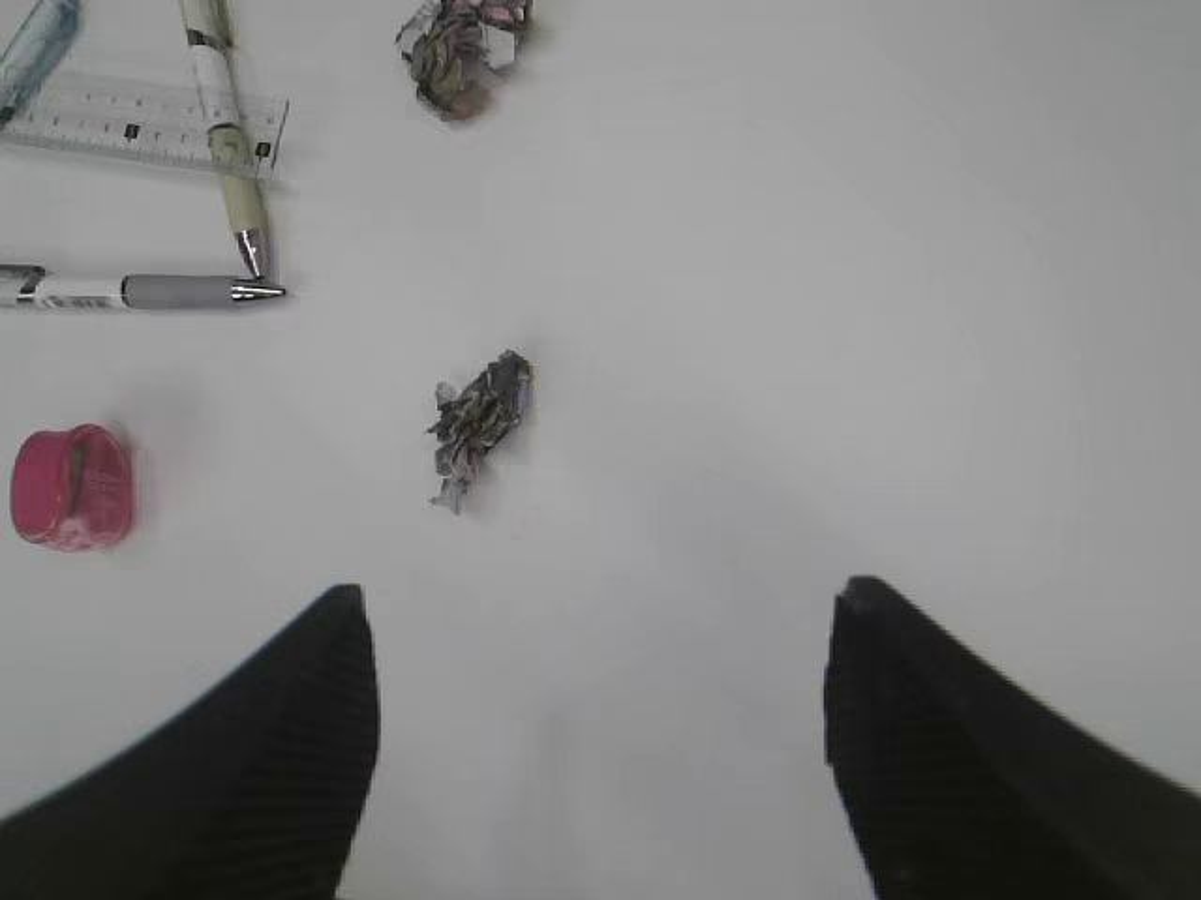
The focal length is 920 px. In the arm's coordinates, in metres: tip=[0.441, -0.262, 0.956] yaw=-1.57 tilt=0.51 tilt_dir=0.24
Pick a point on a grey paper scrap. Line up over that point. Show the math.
Grey paper scrap: at (490, 407)
Going straight down, the gripper lands at: (659, 530)
Gap right in the picture ≈ -0.053 m
Gap up in the picture ≈ 0.040 m
Picture right, in the arm's axes = (cos(yaw), sin(yaw)) = (cos(-1.57), sin(-1.57)) = (0.001, -1.000)
Picture up, in the arm's axes = (-sin(yaw), cos(yaw)) = (1.000, 0.001)
Move = gap right × picture right + gap up × picture up = -0.053 × (0.001, -1.000) + 0.040 × (1.000, 0.001) = (0.040, 0.053) m
Goal = tip + move = (0.441, -0.262) + (0.040, 0.053) = (0.481, -0.209) m
Length of the move = √(0.040² + 0.053²) = 0.066 m
Lined up to begin with (within 0.02 m)? 0.066 ≥ 0.02, so no
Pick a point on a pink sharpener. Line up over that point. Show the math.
Pink sharpener: at (72, 477)
Going straight down, the gripper lands at: (659, 530)
Gap right in the picture ≈ -0.185 m
Gap up in the picture ≈ 0.019 m
Picture right, in the arm's axes = (cos(yaw), sin(yaw)) = (cos(-1.57), sin(-1.57)) = (0.001, -1.000)
Picture up, in the arm's axes = (-sin(yaw), cos(yaw)) = (1.000, 0.001)
Move = gap right × picture right + gap up × picture up = -0.185 × (0.001, -1.000) + 0.019 × (1.000, 0.001) = (0.019, 0.185) m
Goal = tip + move = (0.441, -0.262) + (0.019, 0.185) = (0.460, -0.077) m
Length of the move = √(0.019² + 0.185²) = 0.186 m
Lined up to begin with (within 0.02 m)? 0.186 ≥ 0.02, so no
